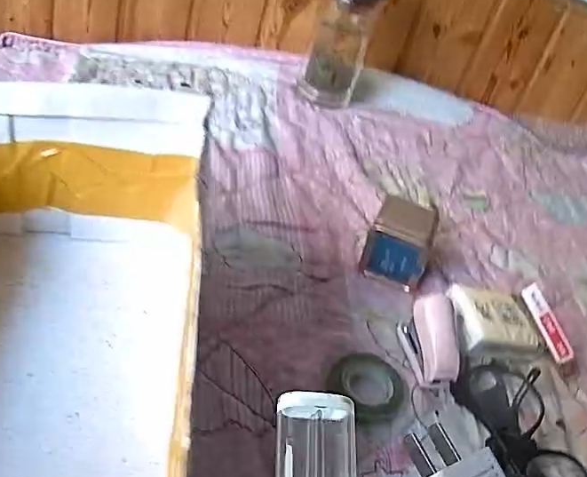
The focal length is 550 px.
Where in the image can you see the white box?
(195, 330)

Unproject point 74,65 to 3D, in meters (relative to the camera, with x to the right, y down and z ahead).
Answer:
(-0.260, -0.223, 0.606)

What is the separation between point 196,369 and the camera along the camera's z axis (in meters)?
0.32

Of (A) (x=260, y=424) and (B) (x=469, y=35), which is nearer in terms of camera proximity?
(A) (x=260, y=424)

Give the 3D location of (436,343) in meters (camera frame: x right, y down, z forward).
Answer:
(0.092, 0.065, 0.338)

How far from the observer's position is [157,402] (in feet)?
0.96

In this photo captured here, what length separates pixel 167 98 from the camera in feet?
1.05

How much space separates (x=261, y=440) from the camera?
28.8 centimetres

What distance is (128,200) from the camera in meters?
0.37

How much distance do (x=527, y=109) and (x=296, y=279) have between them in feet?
1.75

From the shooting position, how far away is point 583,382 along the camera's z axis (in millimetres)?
386

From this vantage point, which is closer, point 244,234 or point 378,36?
point 244,234

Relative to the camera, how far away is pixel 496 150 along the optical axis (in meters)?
0.68

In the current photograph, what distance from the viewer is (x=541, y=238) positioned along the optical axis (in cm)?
53.8

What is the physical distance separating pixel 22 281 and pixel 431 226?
298mm

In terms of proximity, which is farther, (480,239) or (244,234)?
(480,239)

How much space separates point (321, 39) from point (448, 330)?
1.324 feet

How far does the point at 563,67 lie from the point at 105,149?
638 mm
